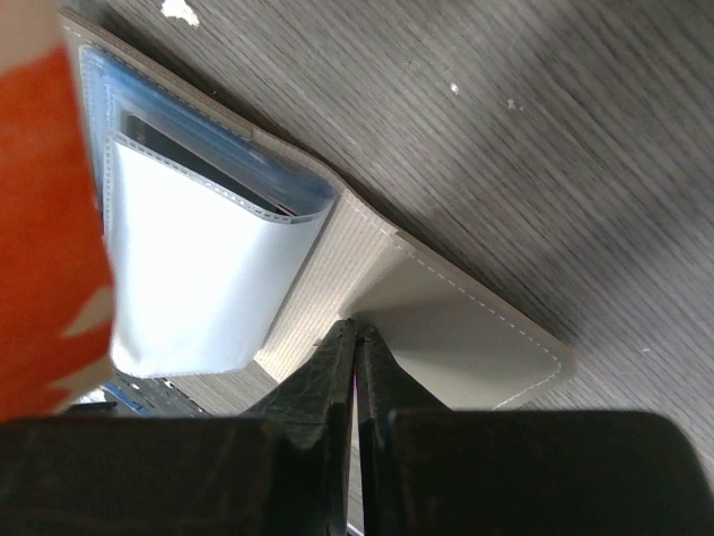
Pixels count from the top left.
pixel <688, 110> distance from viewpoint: 83 millimetres.
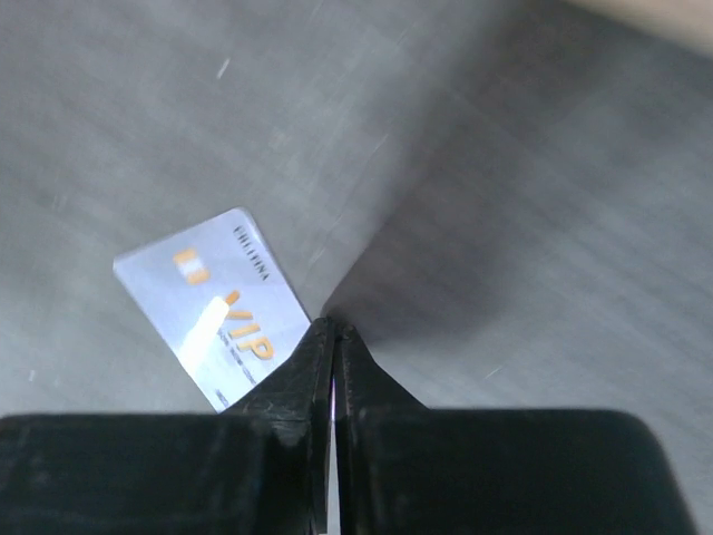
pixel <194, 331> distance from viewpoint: 162 millimetres.
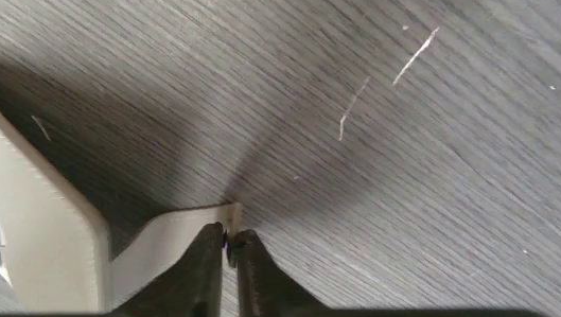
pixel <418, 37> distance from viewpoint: 115 millimetres.
